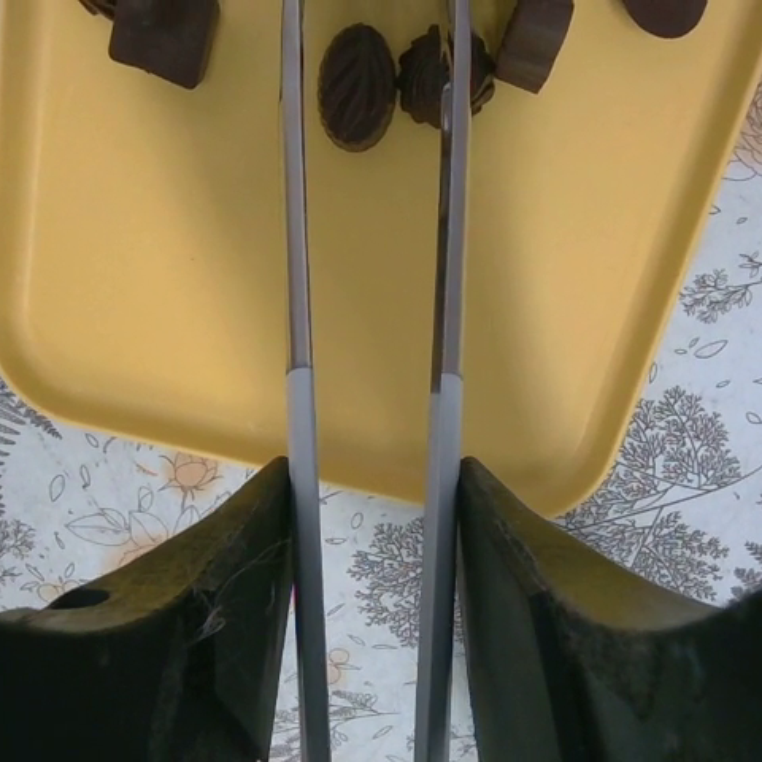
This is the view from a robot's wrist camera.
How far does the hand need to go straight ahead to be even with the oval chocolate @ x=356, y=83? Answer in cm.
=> 11.7 centimeters
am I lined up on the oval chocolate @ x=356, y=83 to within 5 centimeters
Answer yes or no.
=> Yes
